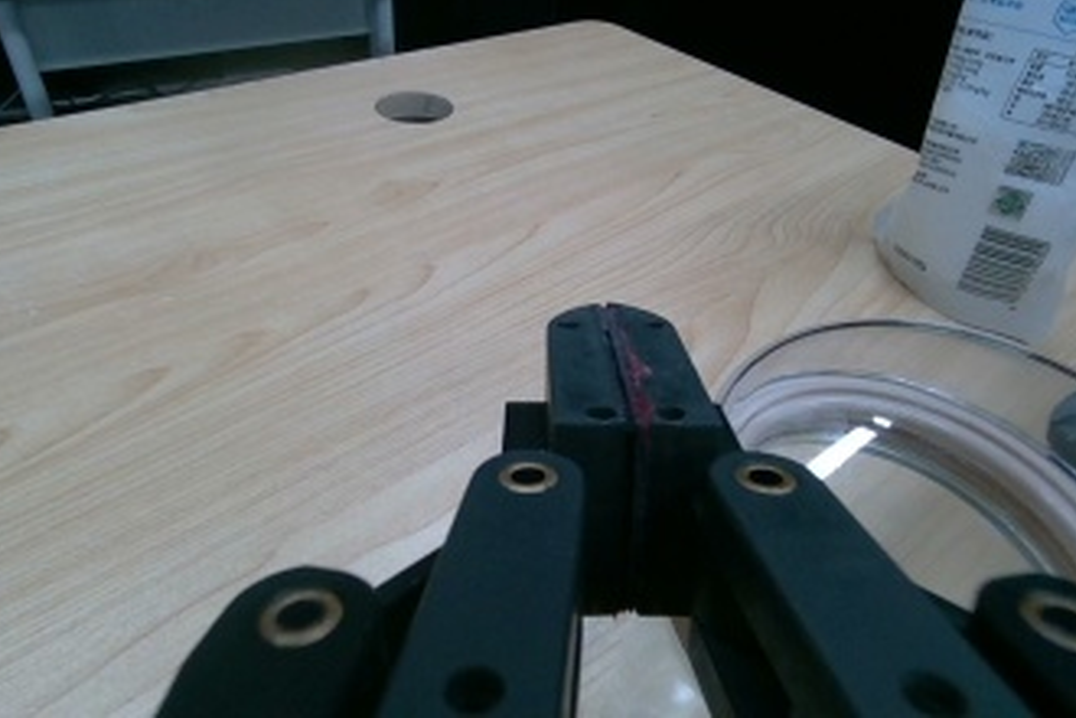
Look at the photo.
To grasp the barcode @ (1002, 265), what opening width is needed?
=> Side to side, the width of the barcode @ (1002, 265) is about 2.4 cm.
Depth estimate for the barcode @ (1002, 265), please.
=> The z-distance from the camera to the barcode @ (1002, 265) is 30.3 cm.
